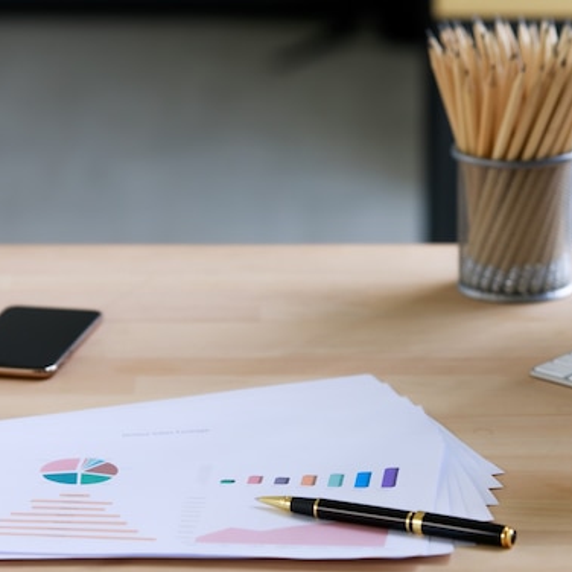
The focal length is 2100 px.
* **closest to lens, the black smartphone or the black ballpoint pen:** black ballpoint pen
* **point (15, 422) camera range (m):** 1.28
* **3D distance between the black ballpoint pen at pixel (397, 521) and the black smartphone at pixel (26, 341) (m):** 0.39
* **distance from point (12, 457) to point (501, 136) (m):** 0.44
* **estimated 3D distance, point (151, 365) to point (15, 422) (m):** 0.13
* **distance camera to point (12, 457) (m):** 1.22
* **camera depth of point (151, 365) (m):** 1.38
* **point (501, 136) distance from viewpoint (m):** 1.47
